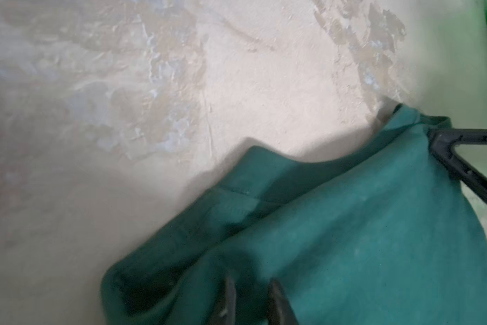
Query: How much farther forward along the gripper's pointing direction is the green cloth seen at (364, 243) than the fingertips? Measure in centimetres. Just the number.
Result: 3.9
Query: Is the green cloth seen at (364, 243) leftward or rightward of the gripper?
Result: right
